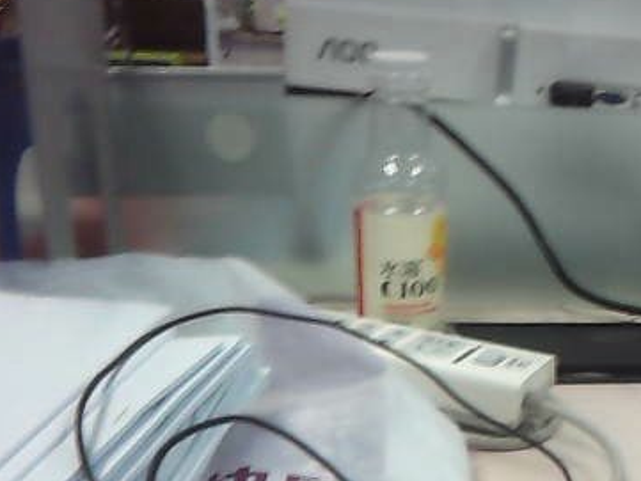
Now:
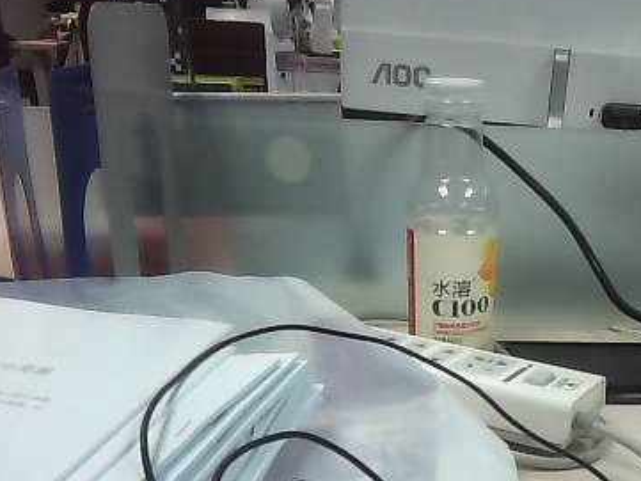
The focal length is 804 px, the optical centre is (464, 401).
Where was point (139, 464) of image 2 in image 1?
[75, 452]
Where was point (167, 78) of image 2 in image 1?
[103, 54]
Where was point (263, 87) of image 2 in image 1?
[204, 63]
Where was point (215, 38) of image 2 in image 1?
[154, 12]
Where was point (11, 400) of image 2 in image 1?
out of view
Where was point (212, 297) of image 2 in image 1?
[150, 280]
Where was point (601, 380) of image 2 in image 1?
[550, 360]
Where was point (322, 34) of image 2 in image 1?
[267, 11]
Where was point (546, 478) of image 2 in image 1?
[496, 458]
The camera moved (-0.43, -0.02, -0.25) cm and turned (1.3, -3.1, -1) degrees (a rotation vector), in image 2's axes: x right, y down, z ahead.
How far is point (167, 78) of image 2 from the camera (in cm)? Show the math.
Same point in image 1: (103, 54)
Lens distortion: small
With the camera's turn undone = (103, 54) rotated by (-1.3, 3.1, 1) degrees = (163, 77)
Shift in x = 163 - 167 = -4 px, too small to triangulate
Estimated depth ≈ 56.9 cm
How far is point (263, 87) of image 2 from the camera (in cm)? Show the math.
Same point in image 1: (204, 63)
Lens distortion: small
With the camera's turn undone = (204, 63) rotated by (-1.3, 3.1, 1) degrees = (259, 85)
Shift in x = 259 - 263 = -4 px, too small to triangulate
Estimated depth ≈ 86.1 cm
